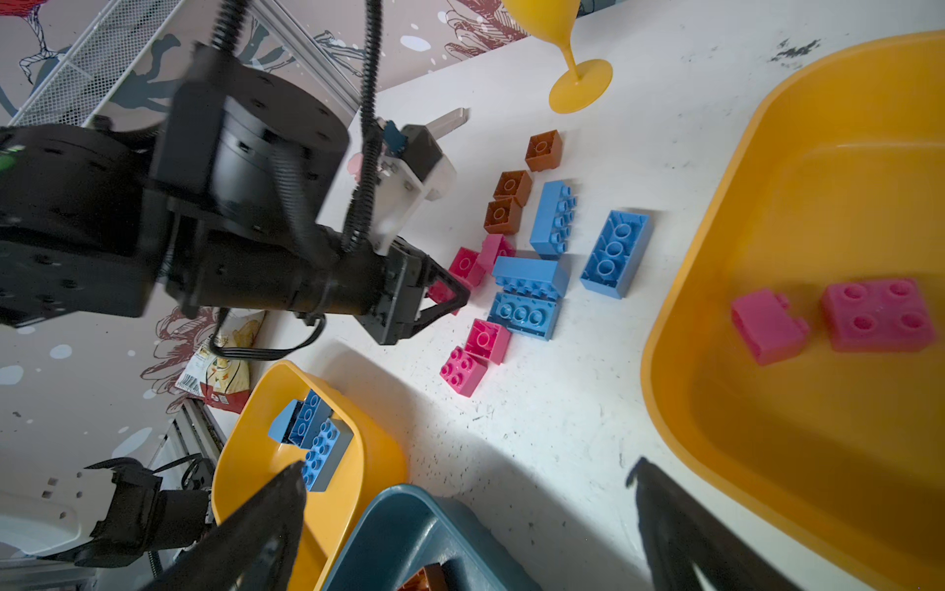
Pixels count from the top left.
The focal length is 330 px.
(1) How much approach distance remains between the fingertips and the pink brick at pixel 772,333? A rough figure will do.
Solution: 9cm
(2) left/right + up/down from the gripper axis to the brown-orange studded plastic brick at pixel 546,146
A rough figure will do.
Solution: Right by 9cm / up by 6cm
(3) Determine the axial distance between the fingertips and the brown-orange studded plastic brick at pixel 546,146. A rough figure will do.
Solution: 32cm
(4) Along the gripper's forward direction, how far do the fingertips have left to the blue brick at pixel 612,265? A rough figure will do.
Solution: 19cm
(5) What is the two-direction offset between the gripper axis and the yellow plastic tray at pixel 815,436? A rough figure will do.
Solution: Right by 19cm / down by 6cm
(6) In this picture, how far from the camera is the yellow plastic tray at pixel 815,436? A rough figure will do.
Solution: 18cm
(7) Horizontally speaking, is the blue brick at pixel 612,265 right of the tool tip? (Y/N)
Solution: Y
